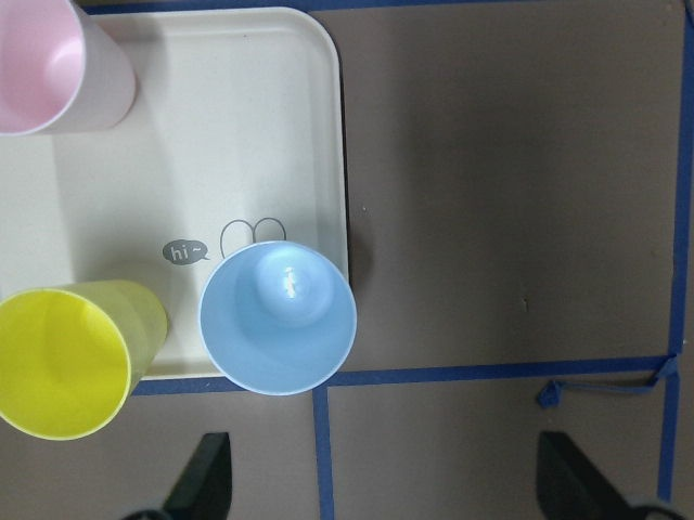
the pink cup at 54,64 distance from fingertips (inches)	10.4
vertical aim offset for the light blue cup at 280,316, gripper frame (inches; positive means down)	-0.4
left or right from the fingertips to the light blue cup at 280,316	left
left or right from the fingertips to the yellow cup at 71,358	left
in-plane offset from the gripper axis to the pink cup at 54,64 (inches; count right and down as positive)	(-6.8, -6.0)
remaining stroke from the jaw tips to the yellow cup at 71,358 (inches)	4.7
